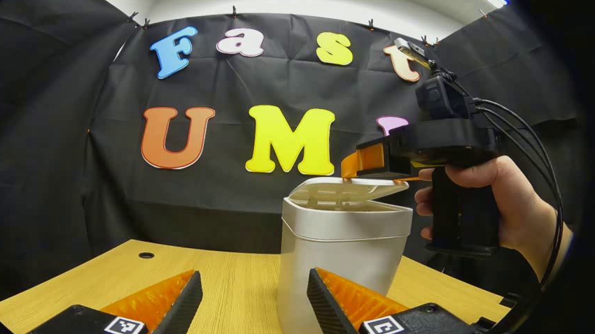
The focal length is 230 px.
| viewer distance to the spot at pixel x=376, y=260 | 283 millimeters |
| proximity winner the spot at pixel x=152, y=38 vs the spot at pixel x=113, y=191 | The spot at pixel x=113, y=191 |
| Distance (the spot at pixel x=124, y=85, the spot at pixel x=280, y=240) | 997 millimeters |
| the spot at pixel x=269, y=230 z-depth | 778 millimeters |
| lens-to-spot at pixel x=152, y=88 distance | 769 millimeters |
| the spot at pixel x=152, y=88 to the spot at pixel x=152, y=38 dist | 382 millimeters |
| real distance the spot at pixel x=269, y=230 to the spot at pixel x=113, y=191 | 647 millimeters |
